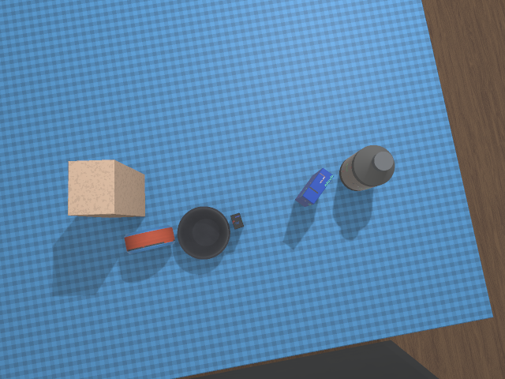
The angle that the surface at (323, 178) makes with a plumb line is 90 deg.
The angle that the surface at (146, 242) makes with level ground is 4 deg.
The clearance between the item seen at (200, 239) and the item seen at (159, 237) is 0.6cm.
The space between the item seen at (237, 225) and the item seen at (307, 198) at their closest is 10.8cm.
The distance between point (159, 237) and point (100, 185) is 14.6cm.
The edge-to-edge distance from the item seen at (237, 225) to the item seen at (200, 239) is 0.8cm.
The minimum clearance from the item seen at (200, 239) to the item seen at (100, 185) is 7.2cm.
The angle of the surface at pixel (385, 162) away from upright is 90 deg.
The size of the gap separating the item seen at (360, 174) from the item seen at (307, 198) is 3.6cm.
